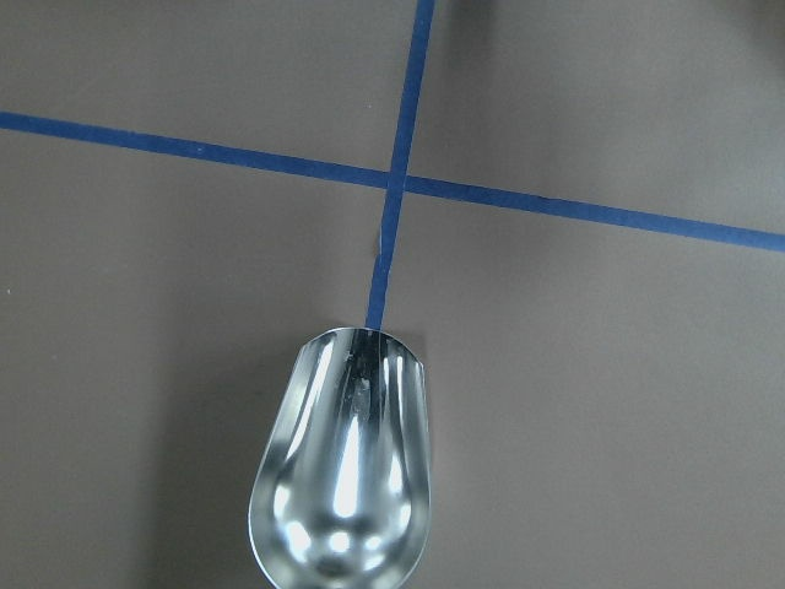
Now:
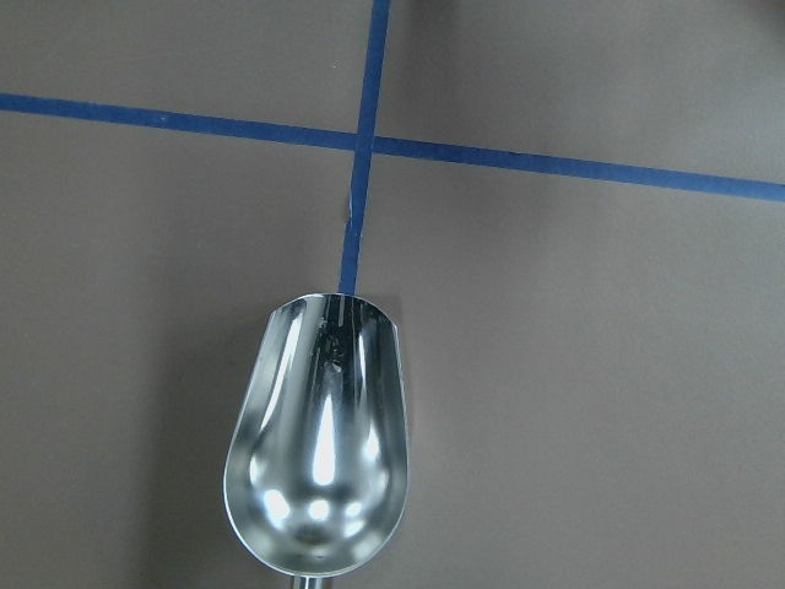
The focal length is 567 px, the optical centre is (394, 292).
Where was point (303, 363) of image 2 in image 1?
[330, 396]
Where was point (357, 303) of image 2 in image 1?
[384, 338]
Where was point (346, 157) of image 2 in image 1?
[378, 195]
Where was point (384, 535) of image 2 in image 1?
[404, 571]
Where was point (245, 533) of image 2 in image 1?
[267, 564]
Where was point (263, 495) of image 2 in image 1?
[285, 526]
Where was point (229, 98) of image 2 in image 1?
[266, 132]
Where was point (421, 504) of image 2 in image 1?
[438, 538]
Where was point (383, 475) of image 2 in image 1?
[404, 509]
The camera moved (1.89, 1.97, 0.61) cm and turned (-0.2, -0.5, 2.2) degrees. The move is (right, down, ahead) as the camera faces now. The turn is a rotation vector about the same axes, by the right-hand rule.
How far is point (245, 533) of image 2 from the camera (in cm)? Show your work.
Same point in image 1: (267, 564)
Lens distortion: small
With the camera's turn undone = (267, 564) rotated by (0.2, 0.5, -2.2) degrees = (283, 566)
Disparity in x = 283 - 245 = 38 px
Pixels from centre = 283 - 394 = -111 px
Depth = (focal length × move right - pixels from centre × move ahead) / disparity = (567 × 1.89 - (-111) × 0.61) / 38 = (1071.63 - (-67.71)) / 38 = 1139.34 / 38 = 30.0 cm
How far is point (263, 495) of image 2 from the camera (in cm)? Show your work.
Same point in image 1: (285, 526)
Lens distortion: small
With the camera's turn undone = (285, 526) rotated by (0.2, 0.5, -2.2) degrees = (299, 527)
Disparity in x = 299 - 263 = 36 px
Pixels from centre = 299 - 394 = -95 px
Depth = (focal length × move right - pixels from centre × move ahead) / disparity = (567 × 1.89 - (-95) × 0.61) / 36 = (1071.63 - (-57.95)) / 36 = 1129.58 / 36 = 31.4 cm
